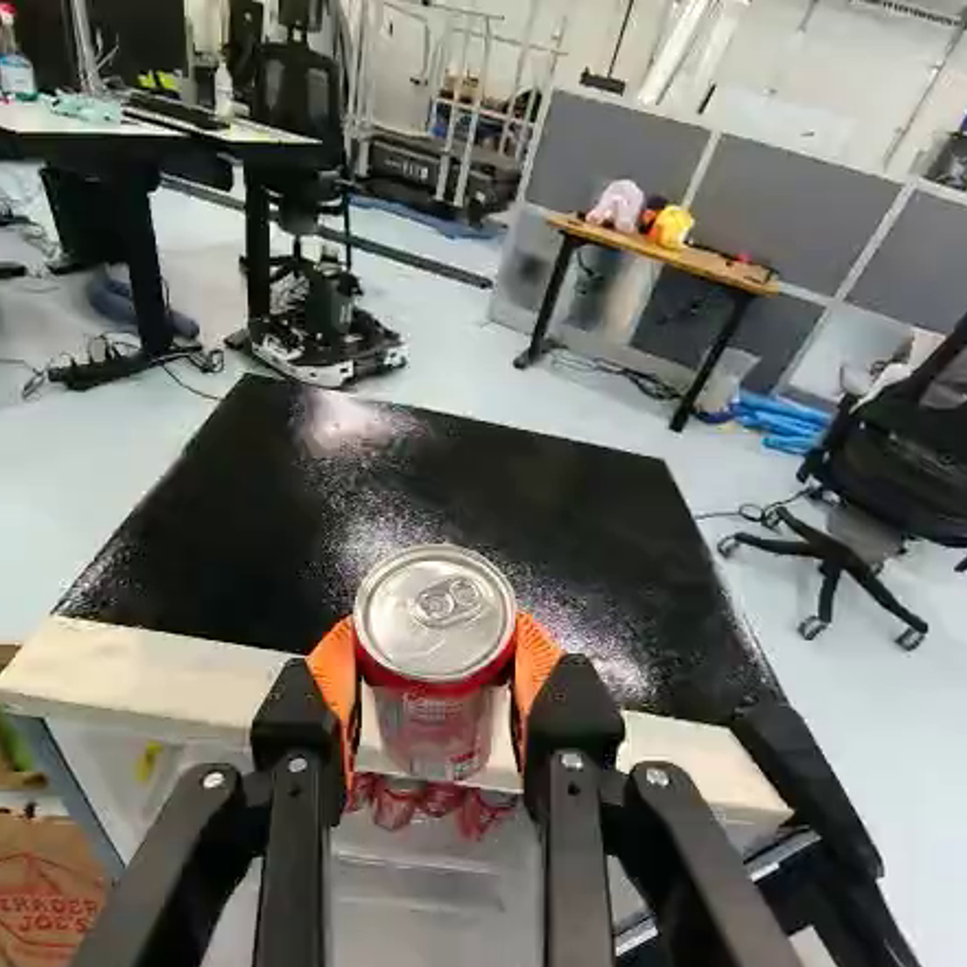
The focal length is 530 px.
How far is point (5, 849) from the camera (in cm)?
62.2
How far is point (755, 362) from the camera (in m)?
2.668
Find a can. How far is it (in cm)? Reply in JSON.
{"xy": [437, 608], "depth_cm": 19.6}
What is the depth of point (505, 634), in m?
0.186
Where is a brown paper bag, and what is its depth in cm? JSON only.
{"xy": [12, 886], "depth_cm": 66.2}
